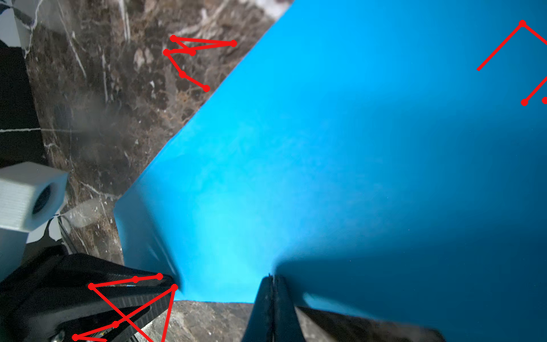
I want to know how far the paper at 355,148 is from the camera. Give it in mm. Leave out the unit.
66
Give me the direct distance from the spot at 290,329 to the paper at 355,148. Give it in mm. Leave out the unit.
60
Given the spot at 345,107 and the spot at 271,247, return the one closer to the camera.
spot at 345,107
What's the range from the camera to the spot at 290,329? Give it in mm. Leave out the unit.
62
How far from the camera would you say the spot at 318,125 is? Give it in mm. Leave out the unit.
71
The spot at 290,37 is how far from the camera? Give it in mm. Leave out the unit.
72
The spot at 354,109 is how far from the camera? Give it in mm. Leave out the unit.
64
